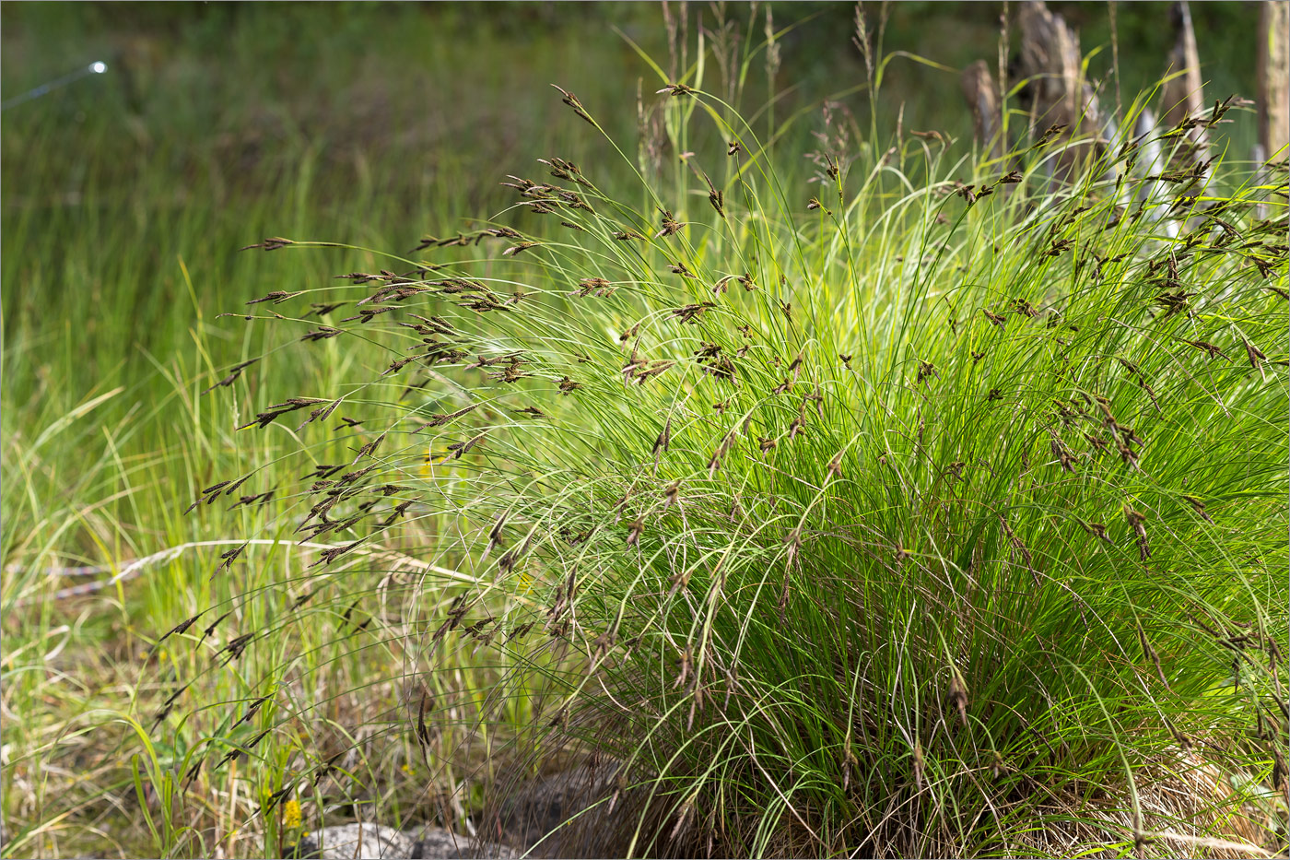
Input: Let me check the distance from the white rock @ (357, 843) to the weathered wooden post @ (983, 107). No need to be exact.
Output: Roughly 115 cm
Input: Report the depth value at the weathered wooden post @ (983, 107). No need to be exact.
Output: Roughly 177 cm
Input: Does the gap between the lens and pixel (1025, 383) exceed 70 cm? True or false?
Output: True
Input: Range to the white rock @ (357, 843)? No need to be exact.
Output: Roughly 119 cm
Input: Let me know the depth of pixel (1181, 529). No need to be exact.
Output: Roughly 100 cm
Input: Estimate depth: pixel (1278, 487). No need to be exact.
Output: Roughly 100 cm
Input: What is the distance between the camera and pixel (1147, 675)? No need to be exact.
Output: Roughly 98 cm
